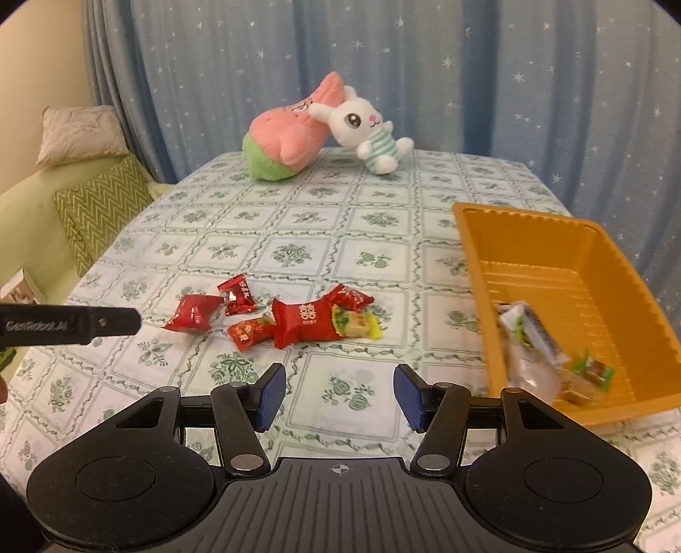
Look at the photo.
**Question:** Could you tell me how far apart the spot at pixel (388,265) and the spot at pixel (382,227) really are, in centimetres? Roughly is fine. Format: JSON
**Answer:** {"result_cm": 8}

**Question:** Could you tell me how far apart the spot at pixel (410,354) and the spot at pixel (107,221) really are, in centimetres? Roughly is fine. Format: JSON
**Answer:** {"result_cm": 122}

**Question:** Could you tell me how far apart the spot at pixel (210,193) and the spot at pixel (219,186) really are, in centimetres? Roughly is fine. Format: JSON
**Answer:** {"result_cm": 4}

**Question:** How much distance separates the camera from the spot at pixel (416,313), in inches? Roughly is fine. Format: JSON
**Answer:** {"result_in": 12}

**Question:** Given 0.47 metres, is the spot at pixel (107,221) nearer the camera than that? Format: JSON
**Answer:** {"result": false}

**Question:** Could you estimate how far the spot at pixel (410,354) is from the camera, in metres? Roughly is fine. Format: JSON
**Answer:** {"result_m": 0.27}

